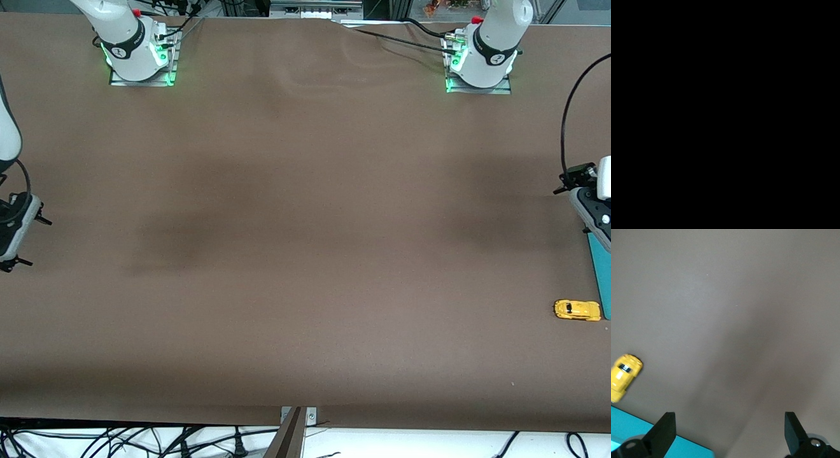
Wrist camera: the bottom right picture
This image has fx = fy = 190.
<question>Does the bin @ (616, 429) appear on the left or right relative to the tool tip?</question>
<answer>Left</answer>
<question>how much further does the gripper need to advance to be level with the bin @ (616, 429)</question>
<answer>Around 17.6 centimeters</answer>
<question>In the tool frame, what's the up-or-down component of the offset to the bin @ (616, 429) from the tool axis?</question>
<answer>Down: 11.4 centimeters</answer>
